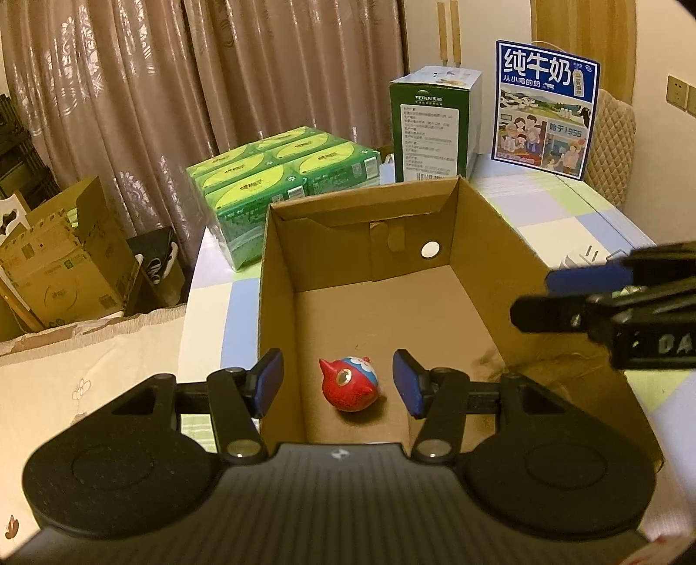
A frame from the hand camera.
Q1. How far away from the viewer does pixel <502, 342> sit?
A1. The camera is 29.7cm from pixel <502, 342>.

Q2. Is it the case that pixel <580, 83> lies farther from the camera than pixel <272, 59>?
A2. no

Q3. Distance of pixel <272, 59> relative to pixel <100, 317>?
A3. About 120.6cm.

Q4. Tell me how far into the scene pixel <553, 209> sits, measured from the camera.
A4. 49.0cm or so.

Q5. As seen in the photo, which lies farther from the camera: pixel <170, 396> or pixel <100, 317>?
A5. Pixel <100, 317>, it's more distant.

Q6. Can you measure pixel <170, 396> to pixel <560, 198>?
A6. My estimate is 67.3cm.

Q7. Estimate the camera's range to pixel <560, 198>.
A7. The depth is 51.5cm.

